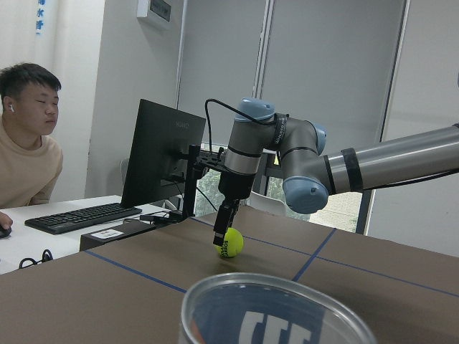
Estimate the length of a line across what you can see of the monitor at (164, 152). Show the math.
Real size ≈ 31.2 cm
Edge pixels: (155, 201), (173, 108)
Apparent size = √((173 - 155)² + (201 - 108)²) = 95 px
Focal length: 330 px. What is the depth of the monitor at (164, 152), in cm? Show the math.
Depth = focal length · real size / apparent size = 330 · 31.2 / 95 = 108.4 cm
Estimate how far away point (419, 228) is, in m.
2.219
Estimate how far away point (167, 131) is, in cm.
108.8
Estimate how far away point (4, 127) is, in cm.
115.1
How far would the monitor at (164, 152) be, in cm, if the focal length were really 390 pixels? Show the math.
Depth = focal length · real size / apparent size = 390 · 31.2 / 95 = 128.1 cm
